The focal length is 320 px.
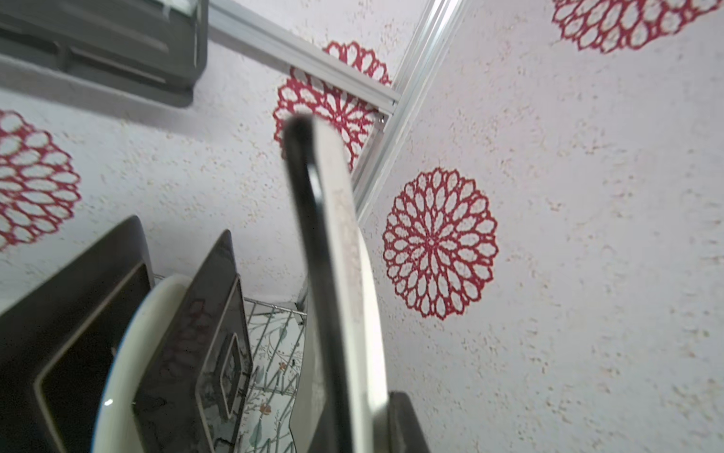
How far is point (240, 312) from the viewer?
0.37 m

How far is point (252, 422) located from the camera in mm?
433

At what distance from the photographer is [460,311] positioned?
0.43 m

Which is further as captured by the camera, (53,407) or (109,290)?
(109,290)

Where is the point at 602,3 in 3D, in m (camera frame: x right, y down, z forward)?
(0.255, -0.221, 0.334)

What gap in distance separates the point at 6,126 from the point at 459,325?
0.55 metres

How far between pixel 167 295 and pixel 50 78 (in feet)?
0.79

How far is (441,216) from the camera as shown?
0.47m

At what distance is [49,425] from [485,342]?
16.09 inches

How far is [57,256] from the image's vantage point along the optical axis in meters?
0.42

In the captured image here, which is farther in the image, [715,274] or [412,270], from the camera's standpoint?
[412,270]

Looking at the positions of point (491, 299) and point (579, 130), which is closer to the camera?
point (579, 130)

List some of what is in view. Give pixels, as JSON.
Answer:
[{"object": "white squarish plate", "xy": [341, 297]}, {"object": "round white plate", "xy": [123, 397]}]

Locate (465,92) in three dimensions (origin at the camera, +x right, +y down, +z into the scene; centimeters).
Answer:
(14.9, -17.9, 45.6)

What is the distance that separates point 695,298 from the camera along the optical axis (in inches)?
10.40

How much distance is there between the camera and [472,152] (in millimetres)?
440

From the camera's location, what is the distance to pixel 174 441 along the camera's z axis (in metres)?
0.22

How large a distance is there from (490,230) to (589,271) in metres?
0.12
